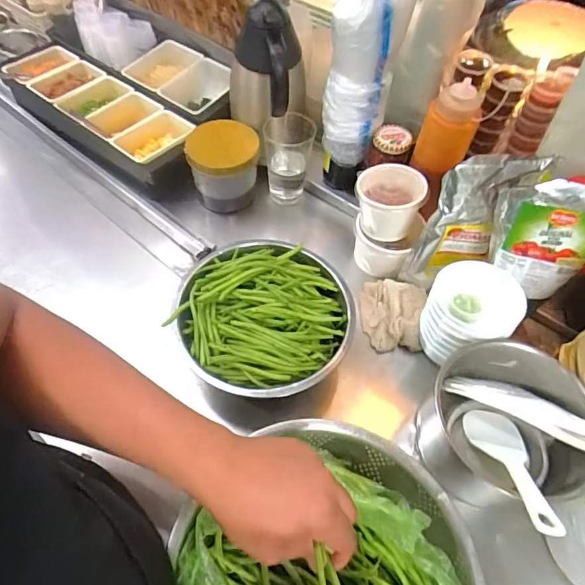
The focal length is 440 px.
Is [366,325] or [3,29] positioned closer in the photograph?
[366,325]

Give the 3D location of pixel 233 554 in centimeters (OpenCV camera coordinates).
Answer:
(-5.9, 25.8, 44.2)

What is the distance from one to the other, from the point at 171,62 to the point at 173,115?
0.544 ft

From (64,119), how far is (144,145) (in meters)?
0.175

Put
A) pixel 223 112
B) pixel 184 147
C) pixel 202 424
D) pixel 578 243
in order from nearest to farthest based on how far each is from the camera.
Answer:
pixel 202 424
pixel 578 243
pixel 184 147
pixel 223 112

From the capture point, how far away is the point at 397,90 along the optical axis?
0.767m

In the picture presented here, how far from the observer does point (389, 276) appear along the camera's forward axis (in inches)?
28.33

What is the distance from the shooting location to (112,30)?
0.861 metres

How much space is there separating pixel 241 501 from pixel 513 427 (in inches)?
14.82

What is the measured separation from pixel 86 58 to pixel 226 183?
0.470m

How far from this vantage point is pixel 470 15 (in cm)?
63.4

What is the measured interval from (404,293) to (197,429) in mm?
419

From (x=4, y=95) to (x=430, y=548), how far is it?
112.3cm

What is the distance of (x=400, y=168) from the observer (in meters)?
0.677

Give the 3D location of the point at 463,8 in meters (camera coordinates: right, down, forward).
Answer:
(0.233, -0.389, 0.617)

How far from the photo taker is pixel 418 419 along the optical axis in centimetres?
61.8

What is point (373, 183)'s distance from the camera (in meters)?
0.673

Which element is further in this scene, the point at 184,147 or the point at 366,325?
the point at 184,147

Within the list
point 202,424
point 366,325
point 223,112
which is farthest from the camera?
point 223,112

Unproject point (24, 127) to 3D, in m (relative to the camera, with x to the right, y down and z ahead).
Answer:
(-0.568, -0.350, 0.898)

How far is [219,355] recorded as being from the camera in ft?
1.800

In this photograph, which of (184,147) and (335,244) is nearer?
(184,147)

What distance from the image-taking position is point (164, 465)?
1.200 feet
